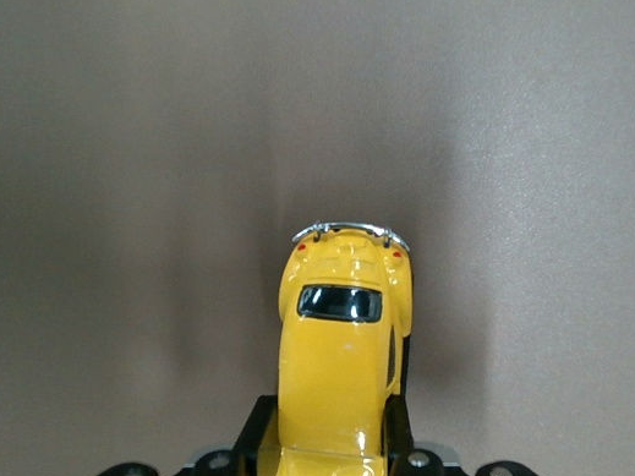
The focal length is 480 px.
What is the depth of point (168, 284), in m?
0.180
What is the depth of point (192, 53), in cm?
16.7
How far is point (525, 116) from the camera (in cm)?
15.9
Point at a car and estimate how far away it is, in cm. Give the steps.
Pixel: (346, 286)
Endpoints: (279, 369), (403, 372)
Apparent size = √((403 - 279)² + (372 - 369)²) = 124 px
True size ≈ 4.0 cm
Depth = focal length · true size / apparent size = 480 · 4.0 / 124 = 15.5 cm
